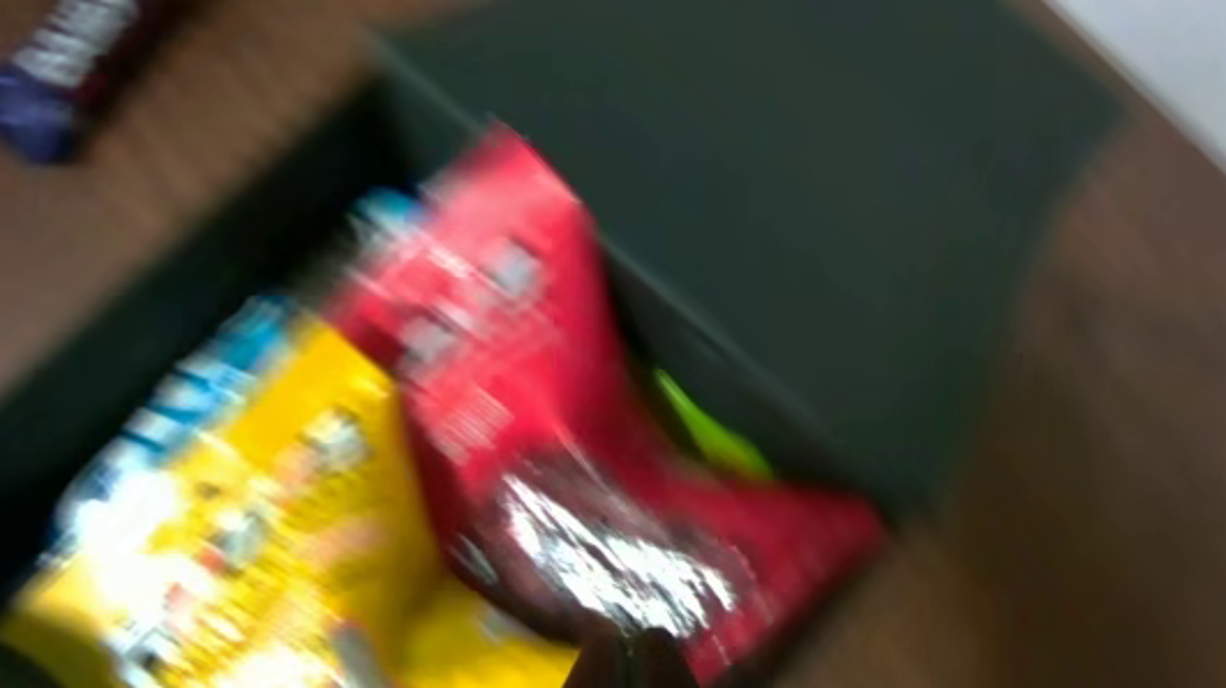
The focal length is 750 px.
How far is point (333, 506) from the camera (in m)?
0.181
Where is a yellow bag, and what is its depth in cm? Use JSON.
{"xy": [252, 612], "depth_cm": 17.6}
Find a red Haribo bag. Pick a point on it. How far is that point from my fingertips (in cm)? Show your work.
Where the fingertips would meet: pixel (617, 687), depth ≈ 9.5 cm
Red Haribo bag: pixel (592, 527), depth ≈ 18.0 cm
Ahead = object depth - fingertip depth = 18.0 - 9.5 = 8.5 cm
Right of the fingertips ≈ -0.6 cm
Down from the fingertips ≈ -0.7 cm
Distance = sqrt(ahead^2 + right^2 + down^2) = sqrt(8.5^2 + (-0.6)^2 + (-0.7)^2) = 8.5 cm
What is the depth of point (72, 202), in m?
0.267
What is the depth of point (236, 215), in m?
0.214
